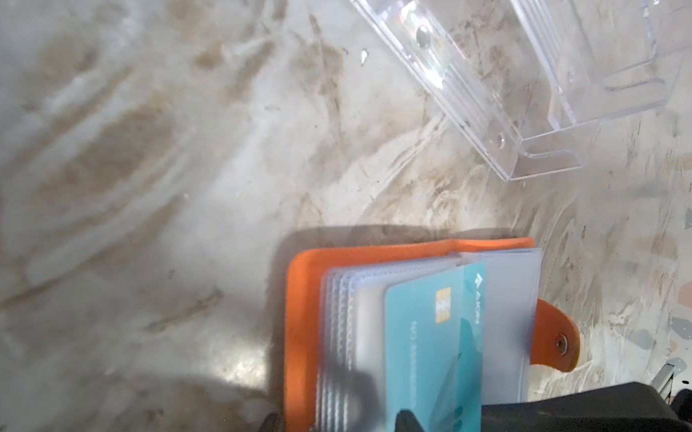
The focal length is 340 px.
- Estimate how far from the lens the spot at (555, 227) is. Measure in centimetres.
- The camera is 20.8 cm from the spot at (555, 227).
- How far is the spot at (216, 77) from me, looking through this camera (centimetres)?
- Around 8.2 cm.
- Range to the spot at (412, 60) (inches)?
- Roughly 4.8 in.
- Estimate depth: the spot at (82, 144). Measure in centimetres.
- That's 6.7 cm.
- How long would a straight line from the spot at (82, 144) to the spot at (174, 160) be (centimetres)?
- That's roughly 1.7 cm.
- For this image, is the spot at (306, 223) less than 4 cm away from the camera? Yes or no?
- No.
